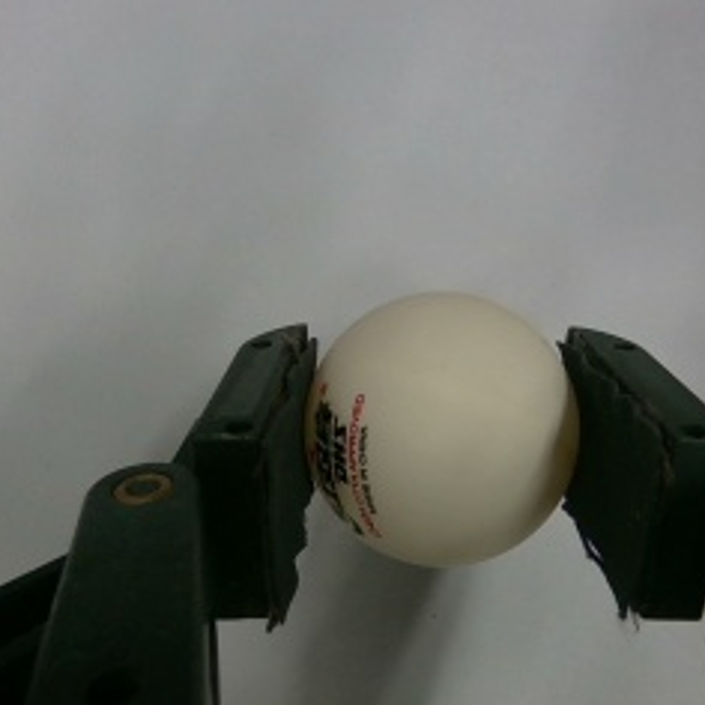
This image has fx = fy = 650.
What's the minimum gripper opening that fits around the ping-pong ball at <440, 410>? 3.2 centimeters
